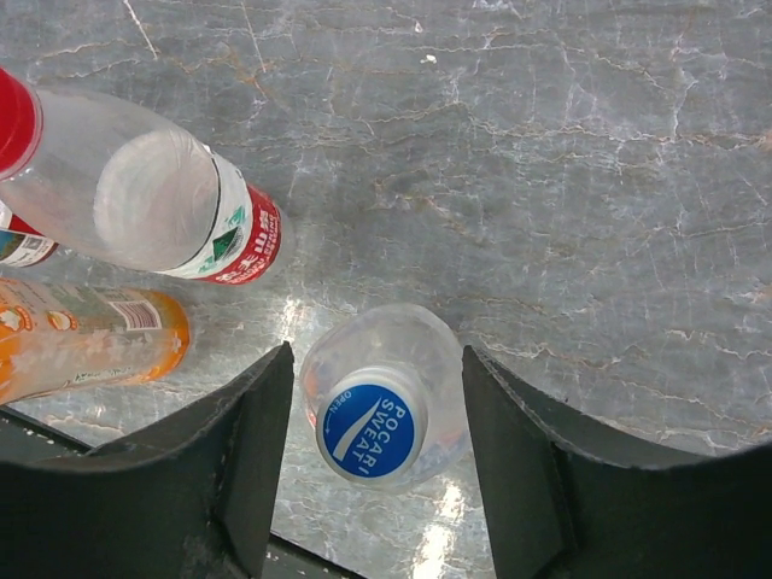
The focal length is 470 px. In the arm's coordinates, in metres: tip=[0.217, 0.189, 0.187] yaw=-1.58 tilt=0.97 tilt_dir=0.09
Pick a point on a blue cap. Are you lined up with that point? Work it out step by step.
Blue cap: pixel (370, 425)
Where the gripper would land if it went straight down: (377, 356)
Offset right in the picture ≈ 0.001 m
Offset up in the picture ≈ -0.017 m
Picture right, in the arm's axes = (cos(yaw), sin(yaw)) = (cos(-1.58), sin(-1.58)) = (-0.009, -1.000)
Picture up, in the arm's axes = (-sin(yaw), cos(yaw)) = (1.000, -0.009)
Move = offset right × picture right + offset up × picture up = 0.001 × (-0.009, -1.000) + (-0.017) × (1.000, -0.009) = (-0.017, -0.001) m
Goal = tip + move = (0.217, 0.189) + (-0.017, -0.001) = (0.200, 0.188) m
Length of the move = √((-0.017)² + (-0.001)²) = 0.017 m
Lined up (within 0.02 m)? 0.017 < 0.02, so yes
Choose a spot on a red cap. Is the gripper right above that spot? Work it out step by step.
Red cap: pixel (22, 113)
Where the gripper would land if it went straight down: (377, 356)
Offset right in the picture ≈ -0.090 m
Offset up in the picture ≈ 0.066 m
Picture right, in the arm's axes = (cos(yaw), sin(yaw)) = (cos(-1.58), sin(-1.58)) = (-0.009, -1.000)
Picture up, in the arm's axes = (-sin(yaw), cos(yaw)) = (1.000, -0.009)
Move = offset right × picture right + offset up × picture up = -0.090 × (-0.009, -1.000) + 0.066 × (1.000, -0.009) = (0.067, 0.089) m
Goal = tip + move = (0.217, 0.189) + (0.067, 0.089) = (0.284, 0.278) m
Length of the move = √(0.067² + 0.089²) = 0.111 m
Lined up (within 0.02 m)? 0.111 ≥ 0.02, so no
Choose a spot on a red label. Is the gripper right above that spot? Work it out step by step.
Red label: pixel (261, 250)
Where the gripper would land if it went straight down: (377, 356)
Offset right in the picture ≈ -0.084 m
Offset up in the picture ≈ 0.056 m
Picture right, in the arm's axes = (cos(yaw), sin(yaw)) = (cos(-1.58), sin(-1.58)) = (-0.009, -1.000)
Picture up, in the arm's axes = (-sin(yaw), cos(yaw)) = (1.000, -0.009)
Move = offset right × picture right + offset up × picture up = -0.084 × (-0.009, -1.000) + 0.056 × (1.000, -0.009) = (0.057, 0.083) m
Goal = tip + move = (0.217, 0.189) + (0.057, 0.083) = (0.274, 0.272) m
Length of the move = √(0.057² + 0.083²) = 0.101 m
Lined up (within 0.02 m)? 0.101 ≥ 0.02, so no
